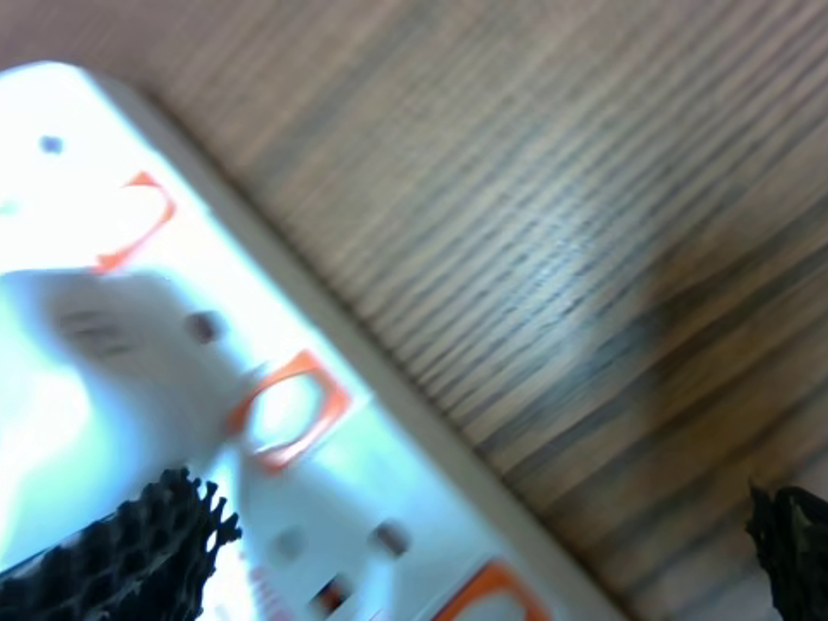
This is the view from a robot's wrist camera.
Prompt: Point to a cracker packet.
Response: There isn't a cracker packet in this view.

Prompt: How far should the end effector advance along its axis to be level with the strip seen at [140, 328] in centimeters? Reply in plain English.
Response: Around 1.6 centimetres forward.

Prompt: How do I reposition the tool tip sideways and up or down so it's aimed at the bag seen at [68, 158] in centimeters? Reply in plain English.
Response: This photo doesn't show any bag.

